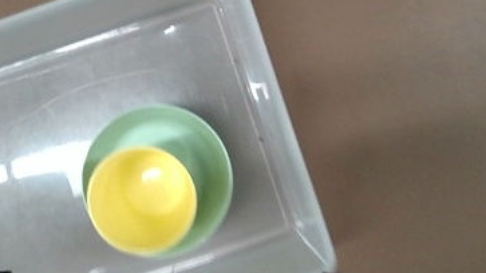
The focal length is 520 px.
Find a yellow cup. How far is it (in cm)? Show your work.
Pixel: (139, 196)
Endpoints: (86, 200), (196, 200)
Size in pixels = 196 - 86 = 110 px
Real size ~ 7.8 cm
Distance from the camera = focal length * real size / size in pixels = 520 * 7.8 / 110 = 36.9 cm
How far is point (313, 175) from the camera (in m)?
0.452
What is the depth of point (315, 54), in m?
0.454
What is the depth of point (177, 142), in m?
0.400
